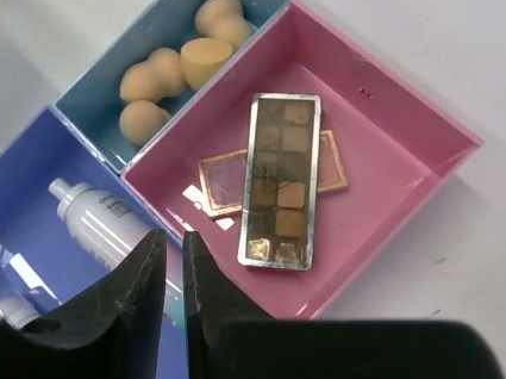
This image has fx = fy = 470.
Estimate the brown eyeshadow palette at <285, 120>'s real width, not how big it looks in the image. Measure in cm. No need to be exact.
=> 5 cm
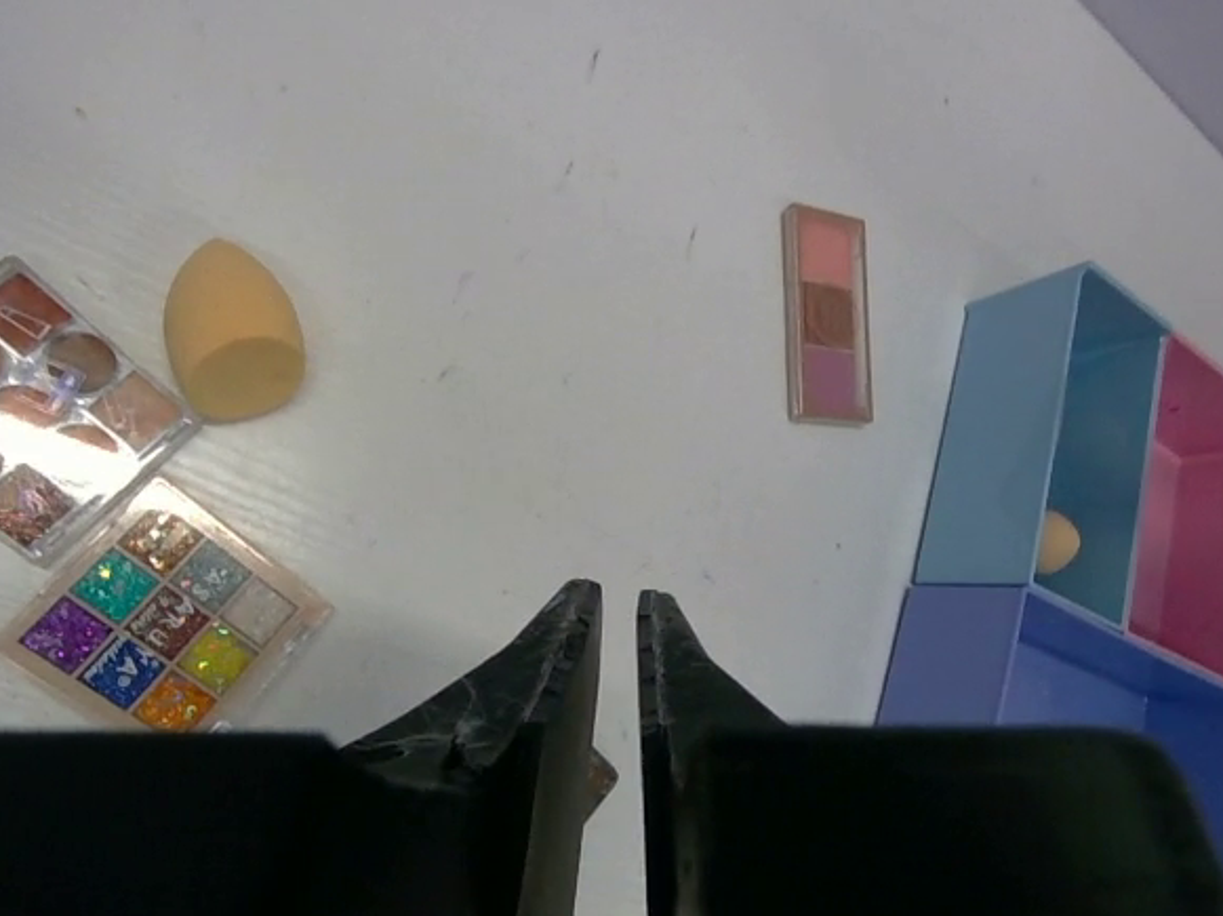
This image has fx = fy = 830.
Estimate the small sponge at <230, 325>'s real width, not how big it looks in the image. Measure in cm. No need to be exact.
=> 4 cm
